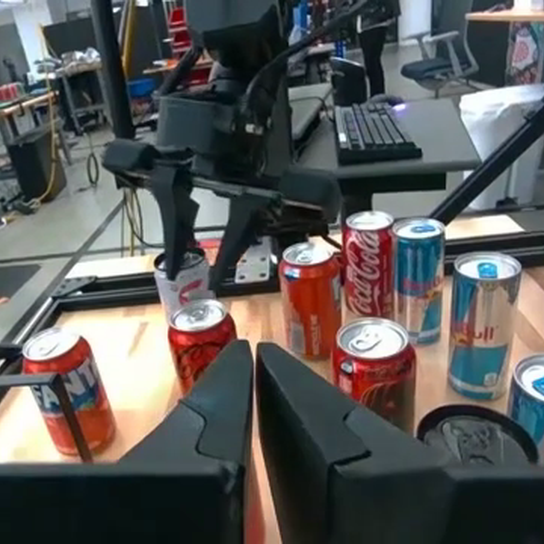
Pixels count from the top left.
the red can at 201,331 distance (gripper tips) - 331 mm
end effector to the orange can at 310,269 axial - 393 mm
remaining gripper advance to the white can at 176,301 - 358 mm
sideways alignment to the white can at 176,301 - 44 mm left
